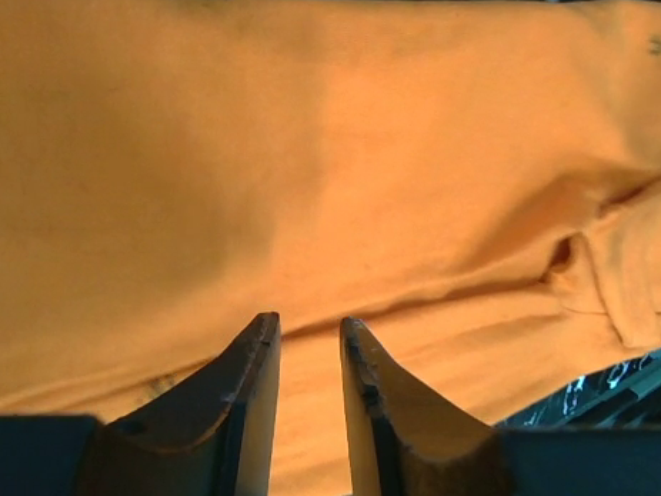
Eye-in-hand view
Question: what depth is the spot at (163, 69) at
Answer: 12.3 cm

Question: From where this photo was taken, how far away is the spot at (534, 310)?
Answer: 27.6 cm

Question: What depth would a depth sensor at the camera report for the spot at (149, 142)?
Answer: 12.9 cm

Question: Which one is more in the foreground, the spot at (596, 167) or the spot at (383, 176)?
Answer: the spot at (383, 176)

Question: i need the depth for the spot at (194, 486)
Answer: 5.8 cm

